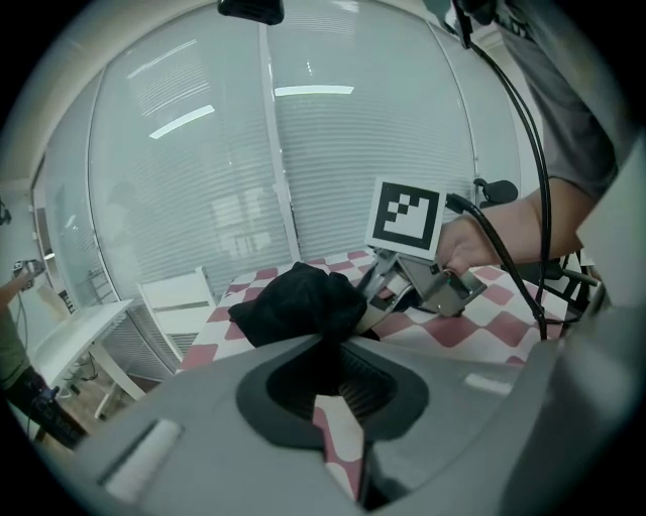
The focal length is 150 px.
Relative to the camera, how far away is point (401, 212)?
11.7 cm

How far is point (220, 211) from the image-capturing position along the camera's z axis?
47.0 cm

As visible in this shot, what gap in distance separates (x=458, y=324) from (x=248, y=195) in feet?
2.161

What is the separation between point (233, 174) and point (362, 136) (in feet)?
1.630

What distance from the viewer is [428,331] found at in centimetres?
20.6

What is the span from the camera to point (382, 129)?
481mm

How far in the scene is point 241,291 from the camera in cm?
42.6

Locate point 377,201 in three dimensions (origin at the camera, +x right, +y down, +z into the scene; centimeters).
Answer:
(4.5, -5.1, 12.4)

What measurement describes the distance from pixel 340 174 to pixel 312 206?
0.159m

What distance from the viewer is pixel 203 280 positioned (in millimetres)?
408

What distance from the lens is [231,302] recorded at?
14.77 inches

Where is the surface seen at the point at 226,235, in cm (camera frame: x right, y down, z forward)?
(-36.3, -8.7, 50.1)

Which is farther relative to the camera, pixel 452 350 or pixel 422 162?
pixel 422 162

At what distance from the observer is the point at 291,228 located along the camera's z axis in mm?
522

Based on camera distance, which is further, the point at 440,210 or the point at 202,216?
the point at 202,216

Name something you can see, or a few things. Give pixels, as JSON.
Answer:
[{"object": "dark fabric", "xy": [299, 302]}]

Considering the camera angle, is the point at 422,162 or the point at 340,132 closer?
the point at 340,132

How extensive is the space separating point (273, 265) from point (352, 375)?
21.16 inches
